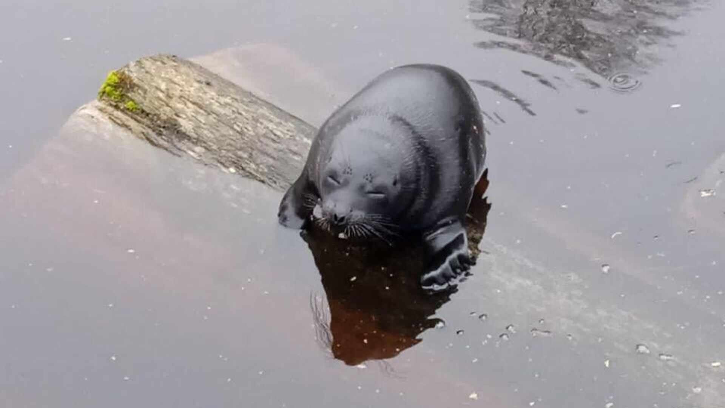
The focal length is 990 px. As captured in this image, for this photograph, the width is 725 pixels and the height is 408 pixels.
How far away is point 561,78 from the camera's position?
710 centimetres

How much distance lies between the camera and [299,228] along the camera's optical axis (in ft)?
17.5

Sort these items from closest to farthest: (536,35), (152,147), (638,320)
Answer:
(638,320), (152,147), (536,35)

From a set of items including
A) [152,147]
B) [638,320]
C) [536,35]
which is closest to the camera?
[638,320]

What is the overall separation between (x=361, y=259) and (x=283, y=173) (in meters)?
0.78

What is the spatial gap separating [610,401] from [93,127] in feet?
11.0

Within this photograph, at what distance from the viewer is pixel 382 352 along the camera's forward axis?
4797 millimetres

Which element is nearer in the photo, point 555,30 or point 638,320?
point 638,320

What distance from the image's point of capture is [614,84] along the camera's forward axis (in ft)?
23.1

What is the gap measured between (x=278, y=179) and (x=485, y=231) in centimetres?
120

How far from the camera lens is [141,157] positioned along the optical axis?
5.74 metres

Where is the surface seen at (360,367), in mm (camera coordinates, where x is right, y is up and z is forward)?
(-12, -785, 4730)

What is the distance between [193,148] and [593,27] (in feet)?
11.5

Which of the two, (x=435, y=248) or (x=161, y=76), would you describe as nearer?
(x=435, y=248)

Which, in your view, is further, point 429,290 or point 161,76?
point 161,76

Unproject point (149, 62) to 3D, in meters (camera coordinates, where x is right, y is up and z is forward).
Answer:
(-1.33, 0.89, 6.18)

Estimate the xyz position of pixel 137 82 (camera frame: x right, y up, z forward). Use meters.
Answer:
(-1.37, 0.74, 6.03)

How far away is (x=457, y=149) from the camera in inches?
205

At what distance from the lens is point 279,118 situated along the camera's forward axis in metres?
5.96

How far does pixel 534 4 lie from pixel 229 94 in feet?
10.2

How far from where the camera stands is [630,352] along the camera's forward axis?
15.4 ft

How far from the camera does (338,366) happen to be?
4.74 m

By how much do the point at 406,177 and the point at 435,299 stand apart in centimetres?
64
